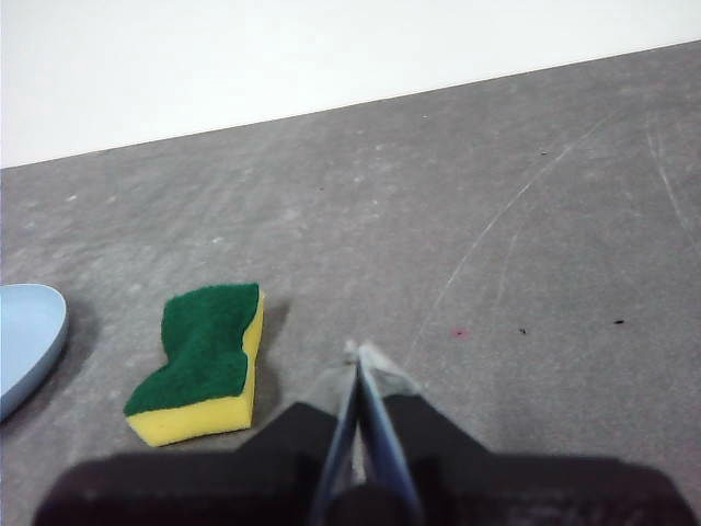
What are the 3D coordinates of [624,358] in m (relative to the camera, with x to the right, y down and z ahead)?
(0.140, 0.051, 0.262)

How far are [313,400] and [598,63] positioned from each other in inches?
28.59

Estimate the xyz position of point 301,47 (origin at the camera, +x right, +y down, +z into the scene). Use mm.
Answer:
(-84, -311, 720)

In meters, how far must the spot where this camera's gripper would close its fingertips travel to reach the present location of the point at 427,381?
0.154

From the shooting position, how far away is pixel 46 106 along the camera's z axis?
80.8cm

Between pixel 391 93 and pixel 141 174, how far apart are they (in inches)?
14.87

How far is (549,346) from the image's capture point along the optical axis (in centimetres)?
27.9

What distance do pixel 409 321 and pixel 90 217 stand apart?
1.501 ft

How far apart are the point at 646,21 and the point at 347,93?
1.359 ft

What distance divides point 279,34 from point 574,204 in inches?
20.13

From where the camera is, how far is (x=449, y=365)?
0.930 ft

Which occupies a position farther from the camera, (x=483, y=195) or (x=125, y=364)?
(x=483, y=195)

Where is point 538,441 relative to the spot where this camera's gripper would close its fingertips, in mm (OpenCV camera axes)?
(84, 59, 100)

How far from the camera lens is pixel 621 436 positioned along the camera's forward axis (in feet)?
0.743

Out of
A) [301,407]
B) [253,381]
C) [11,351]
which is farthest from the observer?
[11,351]

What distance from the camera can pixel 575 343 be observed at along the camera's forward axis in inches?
10.92

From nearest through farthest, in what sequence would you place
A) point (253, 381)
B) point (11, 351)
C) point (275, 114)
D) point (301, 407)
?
point (301, 407) < point (253, 381) < point (11, 351) < point (275, 114)

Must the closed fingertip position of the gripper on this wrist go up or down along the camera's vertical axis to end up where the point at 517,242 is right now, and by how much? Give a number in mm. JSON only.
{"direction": "up", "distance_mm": 40}

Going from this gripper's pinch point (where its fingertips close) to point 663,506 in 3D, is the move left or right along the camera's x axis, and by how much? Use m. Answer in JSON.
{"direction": "right", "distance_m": 0.033}

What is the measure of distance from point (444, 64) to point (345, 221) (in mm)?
382

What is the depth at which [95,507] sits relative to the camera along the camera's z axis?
53 millimetres

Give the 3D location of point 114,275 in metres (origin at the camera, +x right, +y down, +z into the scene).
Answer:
(-0.227, 0.013, 0.461)

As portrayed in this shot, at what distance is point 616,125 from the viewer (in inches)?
19.63

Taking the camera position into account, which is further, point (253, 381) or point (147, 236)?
point (147, 236)

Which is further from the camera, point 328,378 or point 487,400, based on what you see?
point 487,400

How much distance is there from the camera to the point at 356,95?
749 mm

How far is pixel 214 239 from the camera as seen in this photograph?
47.9 centimetres
